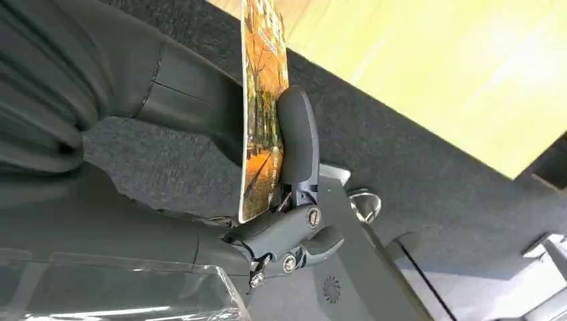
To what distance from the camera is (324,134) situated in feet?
4.151

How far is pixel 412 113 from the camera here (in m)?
0.311

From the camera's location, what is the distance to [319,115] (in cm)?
119.3

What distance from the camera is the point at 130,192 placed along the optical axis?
45.56 inches
